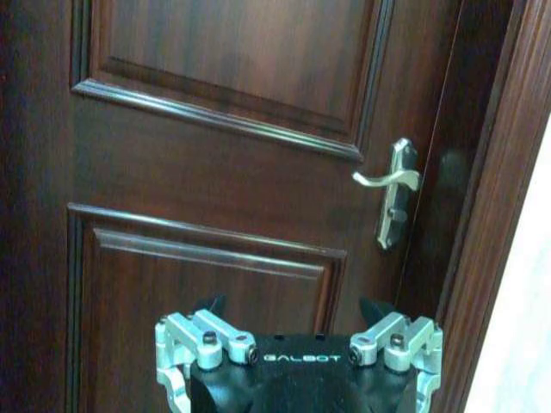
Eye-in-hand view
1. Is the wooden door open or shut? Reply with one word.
Shut
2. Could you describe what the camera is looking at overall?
The view shows a brown wooden surface with raised rectangular panels and a metal lever fitting on the right, beside a matching wooden frame and a pale wall. At the bottom edge is a black gripper with silver jointed fingers, marked with the word GALBOT.
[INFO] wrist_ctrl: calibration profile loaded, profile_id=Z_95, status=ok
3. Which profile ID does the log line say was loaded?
The log line says profile Z_95 was loaded.
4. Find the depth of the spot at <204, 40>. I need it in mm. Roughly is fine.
419
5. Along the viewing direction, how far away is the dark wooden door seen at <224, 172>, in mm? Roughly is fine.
459
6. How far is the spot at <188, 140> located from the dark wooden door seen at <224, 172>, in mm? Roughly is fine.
67
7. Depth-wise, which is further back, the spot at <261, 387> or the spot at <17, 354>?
spot at <17, 354>
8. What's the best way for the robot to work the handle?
Press down on the lever's free end.
